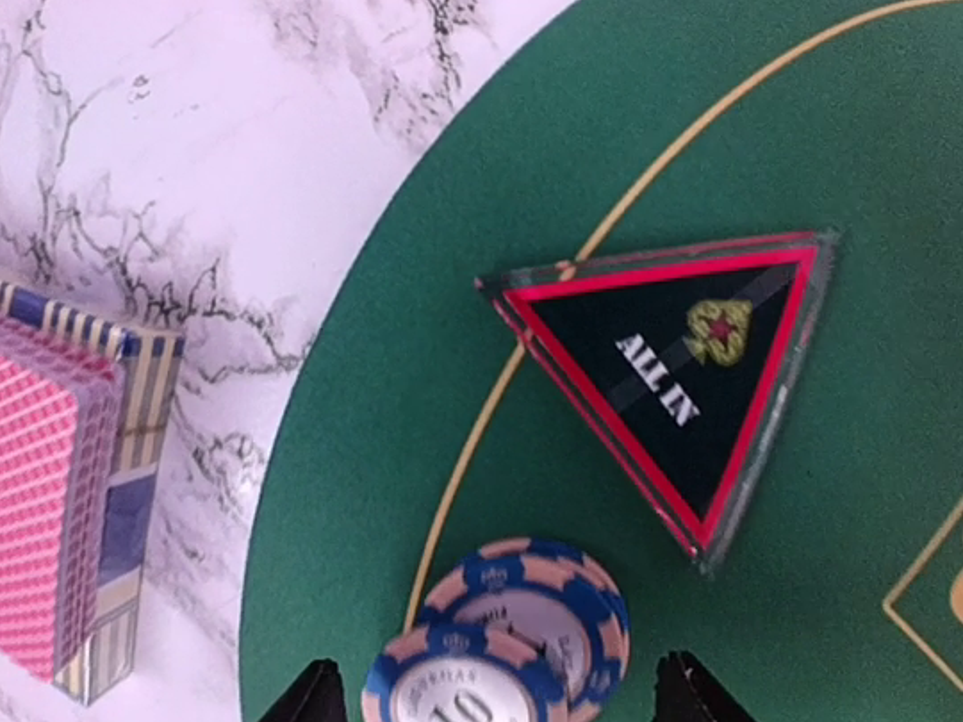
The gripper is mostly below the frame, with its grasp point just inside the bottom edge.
### What lateral and vertical jog brings the TCP onto the line toward the chip at x=464, y=705, in inches?
0.3 inches to the left; 0.5 inches down

### Which way is the black triangular button at x=674, y=348 from the fingertips, left or right, and how far?
Options: 1.2 inches to the right | 1.2 inches to the left
1.2 inches to the right

### In the gripper's frame of reference, is the black triangular button at x=674, y=348 up or down from the jaws' axis, and how much?
Options: 1.8 inches up | 1.8 inches down
1.8 inches up

### would 1 inch of forward travel leave the gripper short of the black triangular button at x=674, y=348
Options: Yes | No
Yes

### How far away along the pointing direction is the chip at x=464, y=705 from the gripper fingertips, in inches?
0.2 inches

